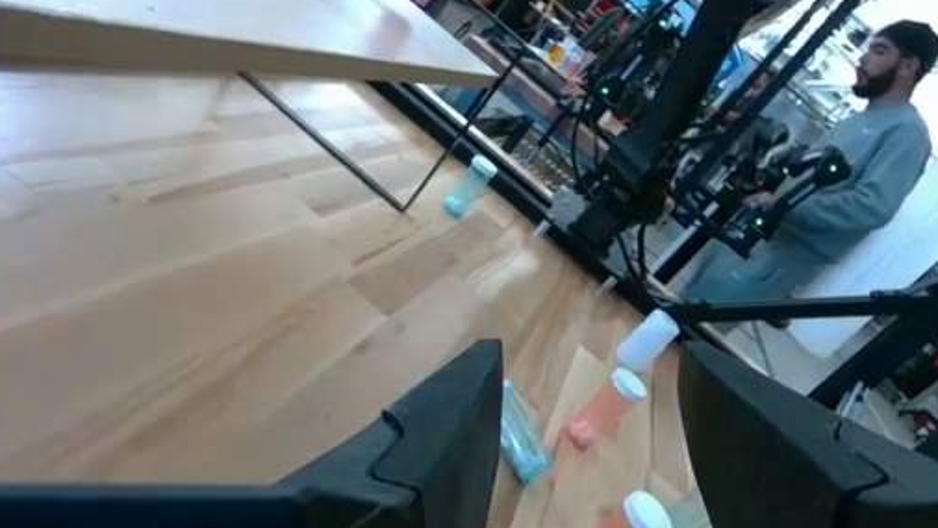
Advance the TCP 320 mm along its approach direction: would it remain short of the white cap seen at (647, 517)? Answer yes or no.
no
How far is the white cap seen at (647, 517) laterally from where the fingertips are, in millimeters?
40 mm to the right
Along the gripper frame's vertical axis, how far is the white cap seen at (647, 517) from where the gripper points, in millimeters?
168 mm down
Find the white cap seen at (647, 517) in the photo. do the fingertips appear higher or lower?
higher
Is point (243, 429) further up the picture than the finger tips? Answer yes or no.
no
